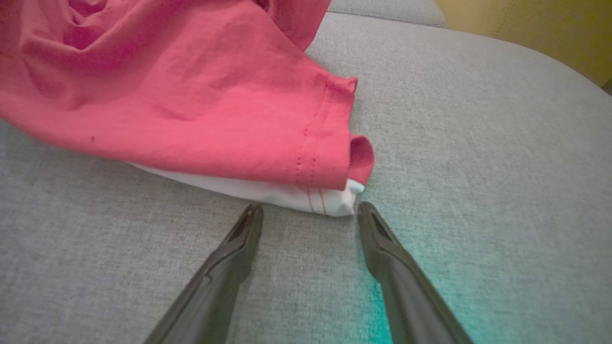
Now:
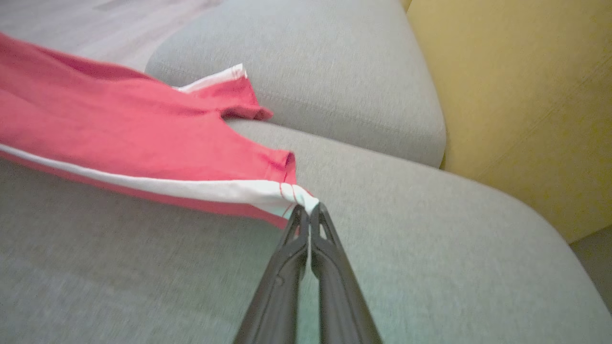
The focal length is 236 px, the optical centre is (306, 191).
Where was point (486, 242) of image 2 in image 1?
[491, 45]
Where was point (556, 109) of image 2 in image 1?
out of view
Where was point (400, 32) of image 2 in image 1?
out of view
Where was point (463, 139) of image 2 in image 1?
[461, 22]
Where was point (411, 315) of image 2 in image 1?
[443, 58]
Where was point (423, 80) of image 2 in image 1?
out of view
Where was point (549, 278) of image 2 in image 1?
[547, 65]
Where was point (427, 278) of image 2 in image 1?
[449, 50]
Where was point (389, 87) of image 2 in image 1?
out of view
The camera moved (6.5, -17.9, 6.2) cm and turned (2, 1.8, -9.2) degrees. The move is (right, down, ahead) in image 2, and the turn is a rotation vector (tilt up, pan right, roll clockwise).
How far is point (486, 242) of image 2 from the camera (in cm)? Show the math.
In image 1: (491, 45)
Lens distortion: too large to triangulate
Depth ≈ 22.3 cm
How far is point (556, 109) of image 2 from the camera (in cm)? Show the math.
In image 1: out of view, so can't triangulate
Depth ≈ 28.6 cm
